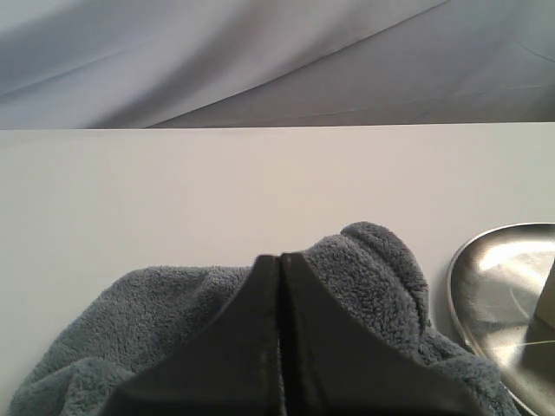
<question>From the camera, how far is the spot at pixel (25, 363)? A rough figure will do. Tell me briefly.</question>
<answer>Close to 32 centimeters.</answer>
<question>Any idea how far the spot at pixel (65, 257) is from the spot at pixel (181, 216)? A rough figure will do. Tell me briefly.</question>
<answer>Around 12 centimeters.</answer>
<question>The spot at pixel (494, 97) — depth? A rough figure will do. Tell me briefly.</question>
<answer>Around 110 centimeters.</answer>
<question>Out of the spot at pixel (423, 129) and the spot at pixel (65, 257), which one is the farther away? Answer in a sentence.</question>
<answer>The spot at pixel (423, 129) is farther.</answer>
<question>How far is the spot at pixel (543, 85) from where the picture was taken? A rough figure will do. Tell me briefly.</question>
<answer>Maybe 108 centimeters.</answer>
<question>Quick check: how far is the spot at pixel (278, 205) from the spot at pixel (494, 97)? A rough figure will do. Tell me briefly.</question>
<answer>86 centimeters or so.</answer>
